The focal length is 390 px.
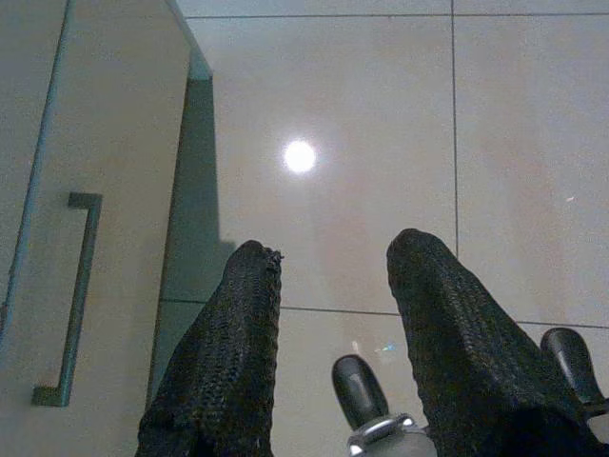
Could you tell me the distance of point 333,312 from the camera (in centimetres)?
65.9

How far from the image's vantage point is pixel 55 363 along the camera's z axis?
1.105 feet

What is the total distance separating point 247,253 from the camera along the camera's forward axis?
88 mm

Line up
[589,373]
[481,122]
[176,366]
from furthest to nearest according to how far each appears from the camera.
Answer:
[481,122] → [589,373] → [176,366]

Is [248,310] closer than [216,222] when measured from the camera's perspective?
Yes

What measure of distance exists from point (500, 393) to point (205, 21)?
0.904 metres

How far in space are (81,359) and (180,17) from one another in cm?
53.3

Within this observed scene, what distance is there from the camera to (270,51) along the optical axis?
2.545 ft

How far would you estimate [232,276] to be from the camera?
0.079m

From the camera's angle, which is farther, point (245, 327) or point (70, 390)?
point (70, 390)

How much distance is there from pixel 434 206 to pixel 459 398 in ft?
2.142

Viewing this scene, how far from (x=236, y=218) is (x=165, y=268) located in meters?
0.158

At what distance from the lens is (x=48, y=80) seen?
33.0cm

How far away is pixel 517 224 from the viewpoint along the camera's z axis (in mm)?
667

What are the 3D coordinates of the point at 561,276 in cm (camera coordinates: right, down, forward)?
(42.4, 8.2, 64.3)

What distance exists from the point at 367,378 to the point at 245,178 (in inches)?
16.11

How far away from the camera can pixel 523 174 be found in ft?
2.252

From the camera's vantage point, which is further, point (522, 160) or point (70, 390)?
point (522, 160)

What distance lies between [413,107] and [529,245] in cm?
32.0

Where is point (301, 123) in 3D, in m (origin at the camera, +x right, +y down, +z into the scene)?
(-0.013, -0.199, 0.740)

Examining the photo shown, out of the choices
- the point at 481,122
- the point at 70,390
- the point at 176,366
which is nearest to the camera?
the point at 176,366

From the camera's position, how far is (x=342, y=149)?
2.367ft

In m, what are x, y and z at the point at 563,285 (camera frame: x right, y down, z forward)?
(0.425, 0.096, 0.640)
